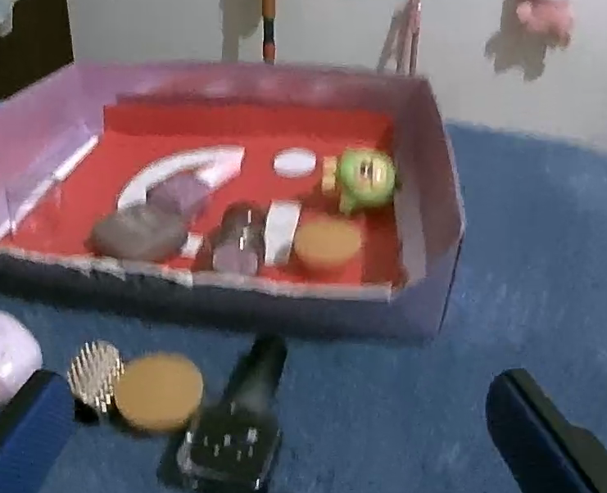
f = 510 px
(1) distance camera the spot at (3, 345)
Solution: 19.6 cm.
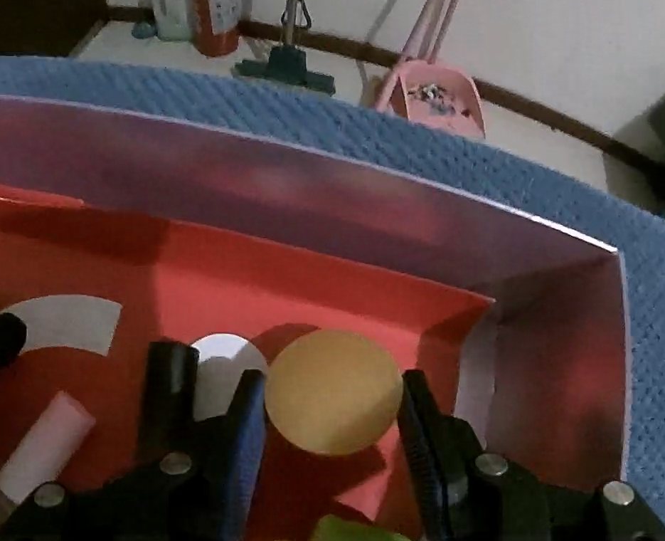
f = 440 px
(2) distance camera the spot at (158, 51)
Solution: 115.4 cm.
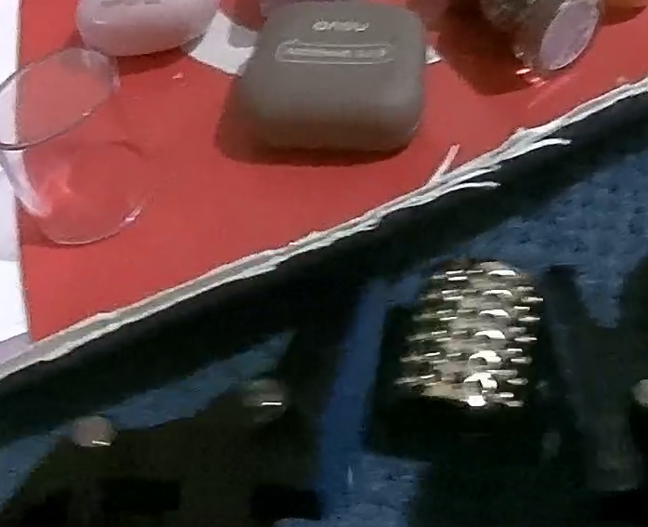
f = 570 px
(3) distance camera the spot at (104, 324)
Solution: 9.0 cm.
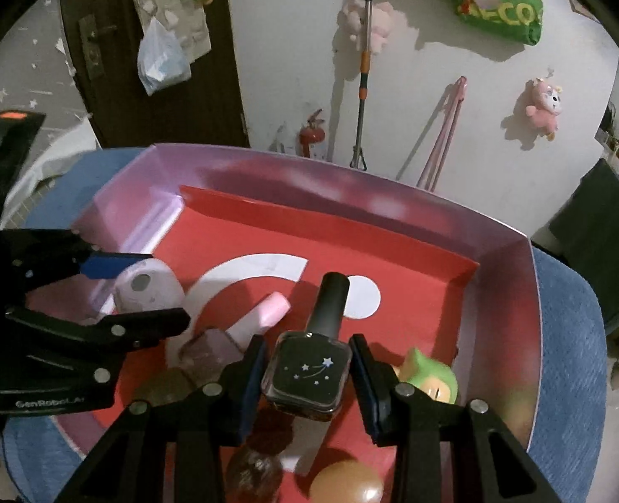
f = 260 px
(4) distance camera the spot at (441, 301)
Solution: 16.2 cm.
